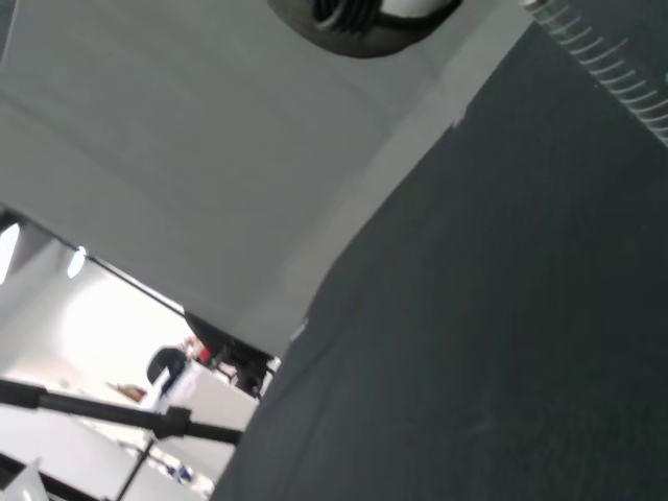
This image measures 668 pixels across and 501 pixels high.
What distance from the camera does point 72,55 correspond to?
1.645 m

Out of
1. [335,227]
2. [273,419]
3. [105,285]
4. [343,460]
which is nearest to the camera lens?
[343,460]

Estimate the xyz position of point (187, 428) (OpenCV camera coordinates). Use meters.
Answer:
(-0.178, 0.211, 0.765)

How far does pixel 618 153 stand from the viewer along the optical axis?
1.005 ft

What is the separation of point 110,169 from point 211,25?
543 mm

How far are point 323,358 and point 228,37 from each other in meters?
1.125

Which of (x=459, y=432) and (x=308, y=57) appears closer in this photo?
(x=459, y=432)

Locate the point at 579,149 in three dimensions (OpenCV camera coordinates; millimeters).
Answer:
(134, -56, 355)

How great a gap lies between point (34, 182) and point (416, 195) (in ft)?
5.050

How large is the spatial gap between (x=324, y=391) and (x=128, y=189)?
1.460 metres

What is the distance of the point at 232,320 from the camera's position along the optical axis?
6.703 feet

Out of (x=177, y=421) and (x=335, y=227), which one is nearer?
(x=177, y=421)

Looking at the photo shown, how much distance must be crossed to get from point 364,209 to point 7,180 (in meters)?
1.069

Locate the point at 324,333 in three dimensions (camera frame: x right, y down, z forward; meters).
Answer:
(-0.014, 0.088, 0.686)

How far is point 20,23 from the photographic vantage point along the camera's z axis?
1636 mm

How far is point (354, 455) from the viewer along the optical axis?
0.372 meters

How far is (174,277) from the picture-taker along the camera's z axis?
1.995 meters

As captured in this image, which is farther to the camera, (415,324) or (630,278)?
(415,324)

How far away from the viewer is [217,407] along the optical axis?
242.8cm

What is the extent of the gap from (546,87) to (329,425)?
1.010 feet

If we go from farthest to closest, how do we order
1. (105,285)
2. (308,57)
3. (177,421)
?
(105,285) > (308,57) > (177,421)

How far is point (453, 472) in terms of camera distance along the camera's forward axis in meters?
0.259

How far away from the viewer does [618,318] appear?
0.732ft
